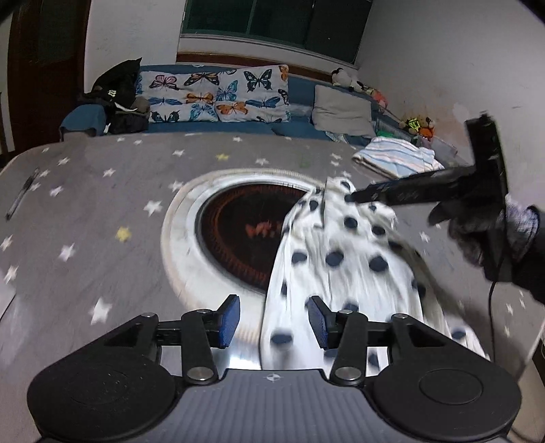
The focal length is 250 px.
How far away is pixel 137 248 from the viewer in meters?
0.24

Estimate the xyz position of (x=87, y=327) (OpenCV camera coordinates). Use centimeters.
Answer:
(-16.0, 7.7, 16.3)

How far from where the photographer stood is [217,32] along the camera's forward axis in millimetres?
1937

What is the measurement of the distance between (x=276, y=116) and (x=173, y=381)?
2046 mm

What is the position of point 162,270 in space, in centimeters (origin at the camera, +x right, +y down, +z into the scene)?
(-11.1, 3.1, 23.3)

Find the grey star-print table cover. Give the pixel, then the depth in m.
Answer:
(102,191), 0.300 m

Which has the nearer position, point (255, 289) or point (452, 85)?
point (255, 289)

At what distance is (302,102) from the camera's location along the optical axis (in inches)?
77.13

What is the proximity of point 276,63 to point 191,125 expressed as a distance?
1412 millimetres

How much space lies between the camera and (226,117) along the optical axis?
5.383 feet

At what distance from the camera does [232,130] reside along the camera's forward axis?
152.5cm

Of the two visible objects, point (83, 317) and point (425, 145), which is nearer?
point (83, 317)

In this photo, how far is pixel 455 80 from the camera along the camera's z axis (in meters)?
1.41

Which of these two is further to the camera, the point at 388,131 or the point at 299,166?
the point at 388,131

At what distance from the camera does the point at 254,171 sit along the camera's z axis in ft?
1.38

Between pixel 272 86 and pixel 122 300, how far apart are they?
1981mm

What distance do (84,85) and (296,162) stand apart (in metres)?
2.14

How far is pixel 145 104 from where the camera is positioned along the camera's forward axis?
1.30 metres

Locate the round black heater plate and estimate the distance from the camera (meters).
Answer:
(245, 232), 0.304 meters
